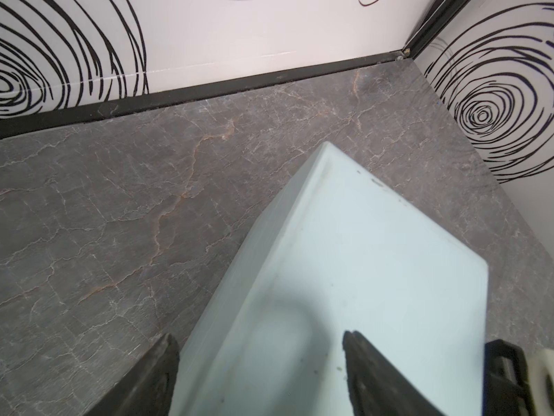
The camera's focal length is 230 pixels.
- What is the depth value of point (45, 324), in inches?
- 7.3 inches.
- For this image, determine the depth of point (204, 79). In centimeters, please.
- 35.2 centimeters.
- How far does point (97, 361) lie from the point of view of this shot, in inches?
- 7.5 inches.
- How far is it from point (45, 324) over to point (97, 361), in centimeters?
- 5.4 centimeters.
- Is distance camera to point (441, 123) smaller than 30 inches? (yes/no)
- Yes.
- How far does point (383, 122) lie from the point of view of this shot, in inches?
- 17.6 inches.
